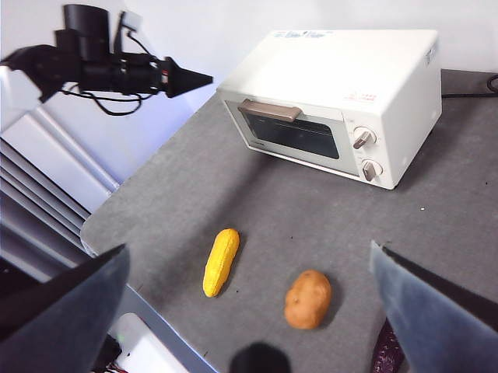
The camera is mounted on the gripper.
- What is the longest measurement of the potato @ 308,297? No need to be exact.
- 9 cm
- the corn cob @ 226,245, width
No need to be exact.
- 4 cm
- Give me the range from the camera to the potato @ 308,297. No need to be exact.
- 51 cm
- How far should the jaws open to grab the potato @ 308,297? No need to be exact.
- 6 cm
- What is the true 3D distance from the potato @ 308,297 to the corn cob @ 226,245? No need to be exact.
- 20 cm
